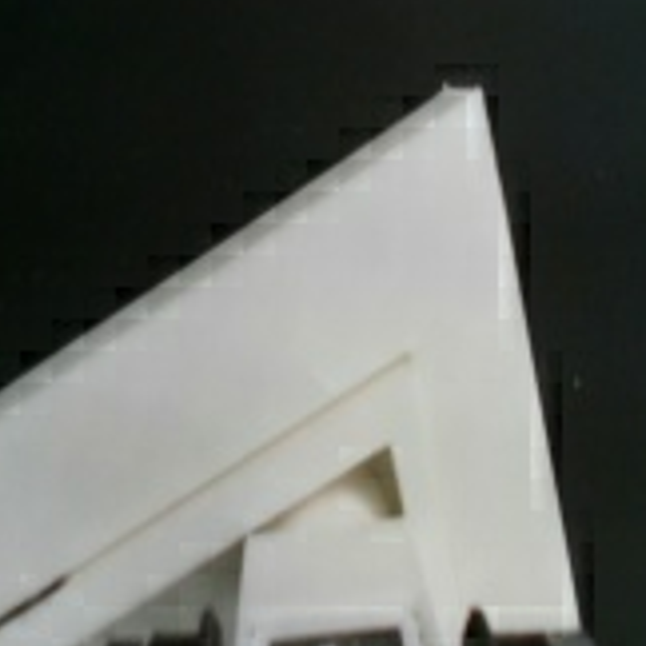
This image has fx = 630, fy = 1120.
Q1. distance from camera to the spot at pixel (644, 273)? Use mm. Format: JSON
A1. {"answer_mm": 143}

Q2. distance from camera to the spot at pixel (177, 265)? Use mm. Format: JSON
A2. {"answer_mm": 141}

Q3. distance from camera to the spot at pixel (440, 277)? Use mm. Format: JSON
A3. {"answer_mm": 112}

